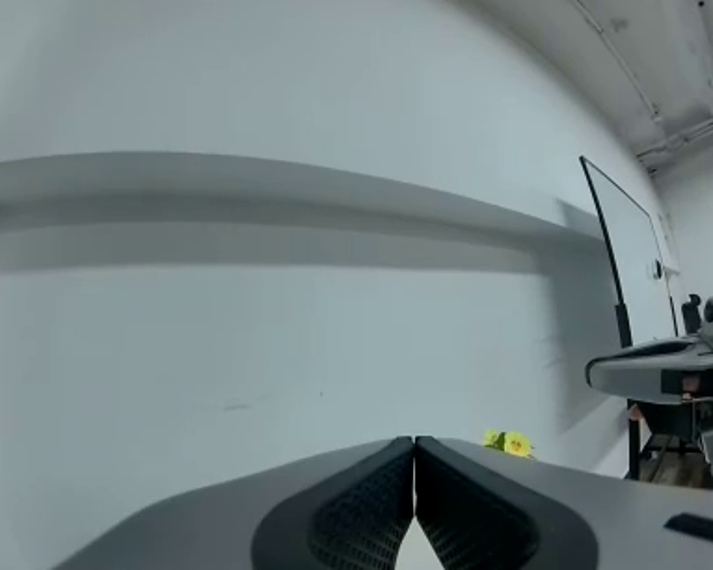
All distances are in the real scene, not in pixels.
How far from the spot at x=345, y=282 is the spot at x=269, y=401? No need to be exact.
32cm
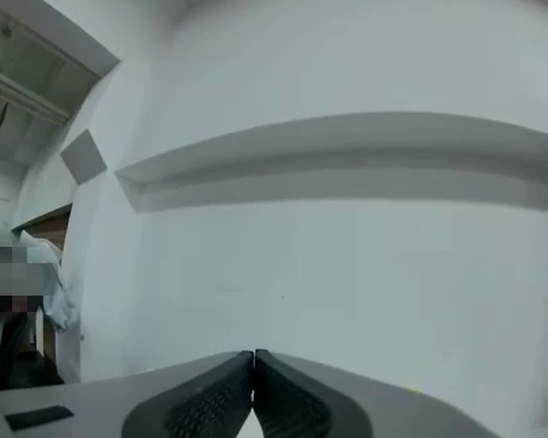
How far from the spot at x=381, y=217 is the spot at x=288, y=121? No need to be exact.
36cm
